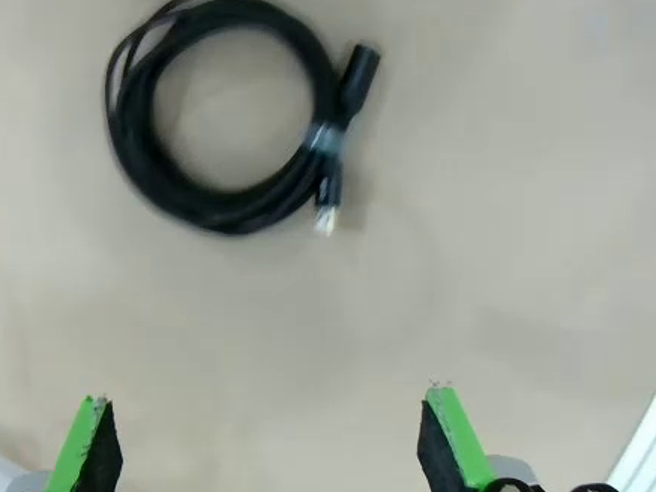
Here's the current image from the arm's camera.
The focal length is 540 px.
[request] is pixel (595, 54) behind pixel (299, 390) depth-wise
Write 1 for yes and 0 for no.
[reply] 0
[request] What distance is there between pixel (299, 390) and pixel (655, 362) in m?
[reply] approximately 0.212 m
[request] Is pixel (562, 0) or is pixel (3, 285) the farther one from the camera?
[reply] pixel (3, 285)
